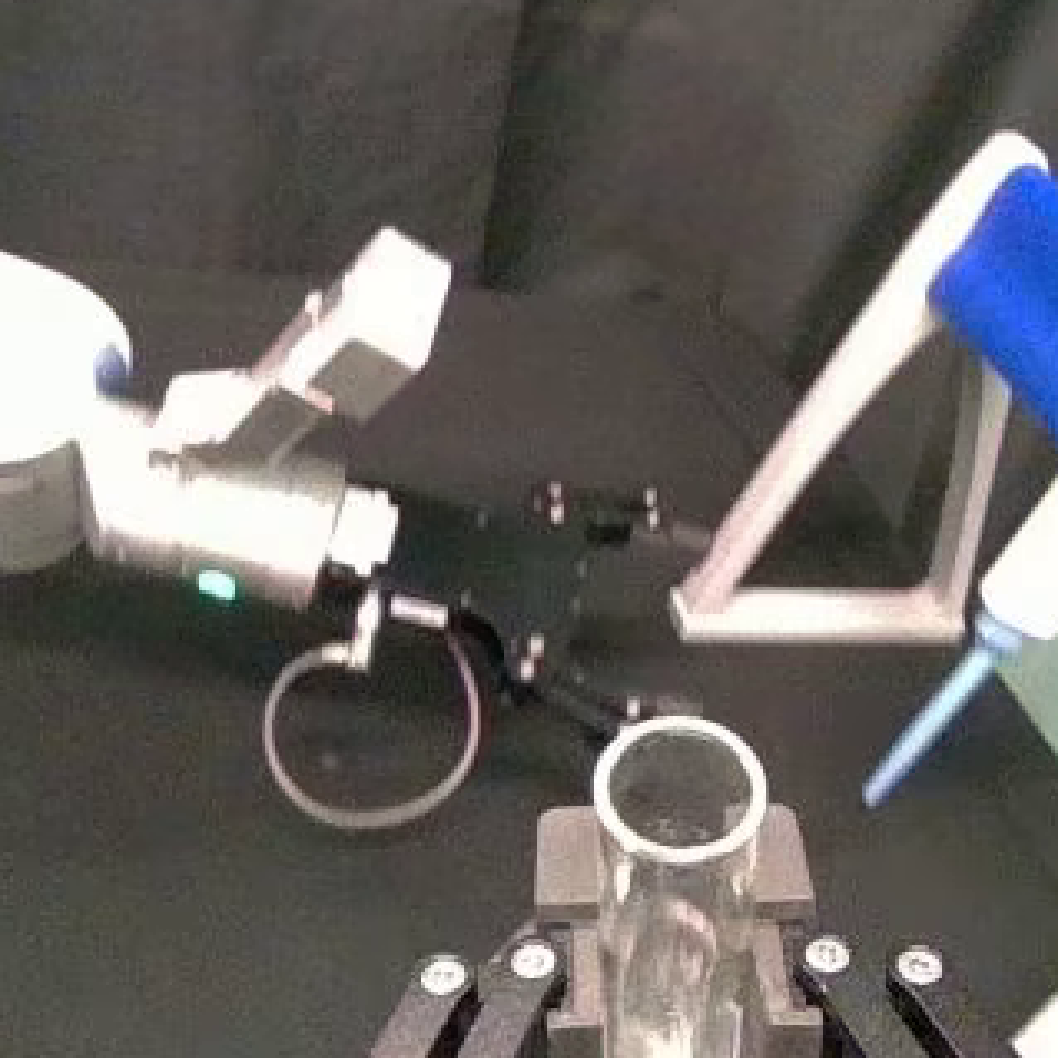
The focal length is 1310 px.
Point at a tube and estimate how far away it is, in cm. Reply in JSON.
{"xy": [678, 784], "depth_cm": 17.1}
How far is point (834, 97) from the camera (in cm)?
89.4
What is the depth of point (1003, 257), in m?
0.53
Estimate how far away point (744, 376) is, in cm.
90.6
